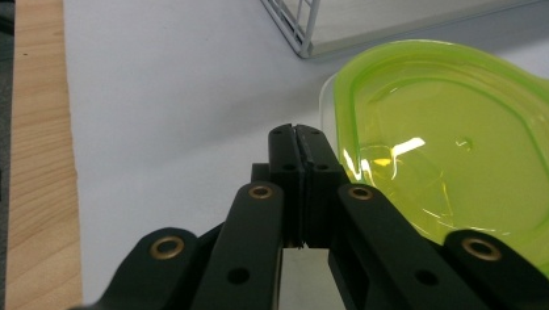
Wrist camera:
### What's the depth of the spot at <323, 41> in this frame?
0.191 metres.

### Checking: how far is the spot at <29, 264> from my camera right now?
0.131 metres.

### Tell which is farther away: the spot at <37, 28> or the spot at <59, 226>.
The spot at <37, 28>.

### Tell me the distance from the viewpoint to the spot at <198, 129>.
0.165 metres.

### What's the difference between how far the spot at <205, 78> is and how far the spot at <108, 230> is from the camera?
0.050 metres.

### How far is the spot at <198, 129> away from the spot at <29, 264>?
0.102 metres.

